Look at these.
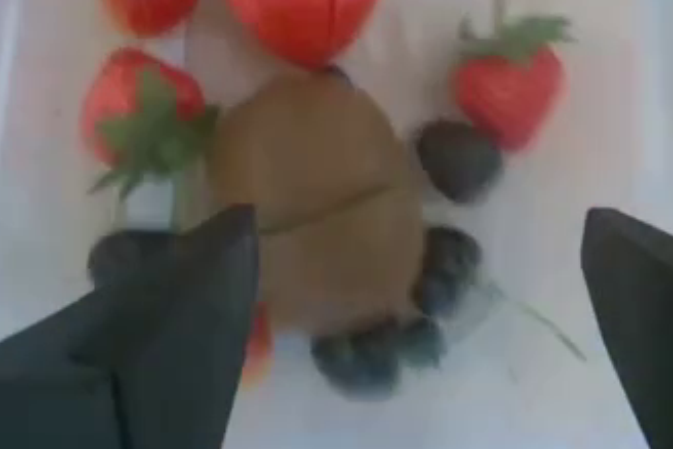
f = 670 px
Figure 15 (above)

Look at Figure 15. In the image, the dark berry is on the right.
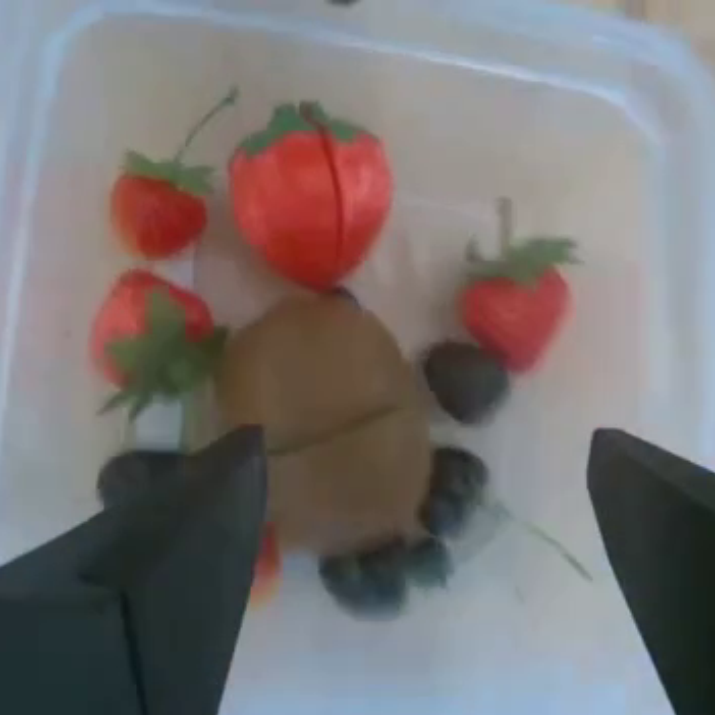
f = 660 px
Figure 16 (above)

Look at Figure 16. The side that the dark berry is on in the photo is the right.
